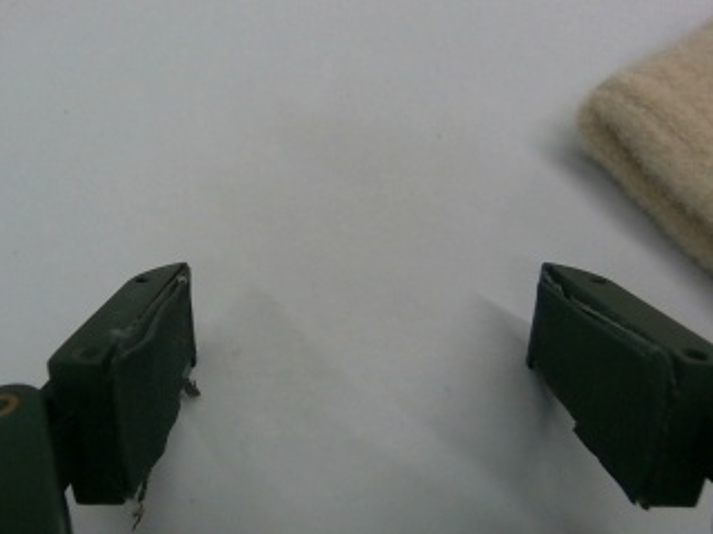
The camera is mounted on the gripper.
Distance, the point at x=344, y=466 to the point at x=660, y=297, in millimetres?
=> The real-world distance between the point at x=344, y=466 and the point at x=660, y=297 is approximately 83 mm.
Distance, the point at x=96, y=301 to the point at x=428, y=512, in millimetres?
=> The real-world distance between the point at x=96, y=301 and the point at x=428, y=512 is approximately 84 mm.
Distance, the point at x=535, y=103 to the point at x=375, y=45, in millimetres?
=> The real-world distance between the point at x=535, y=103 and the point at x=375, y=45 is approximately 53 mm.
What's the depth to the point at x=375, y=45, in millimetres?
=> The point at x=375, y=45 has a depth from the camera of 157 mm.
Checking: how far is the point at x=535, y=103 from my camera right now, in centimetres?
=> From the viewpoint of this photo, the point at x=535, y=103 is 14.7 cm away.
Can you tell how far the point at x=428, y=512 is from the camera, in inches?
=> Relative to the camera, the point at x=428, y=512 sits at a depth of 3.6 in.
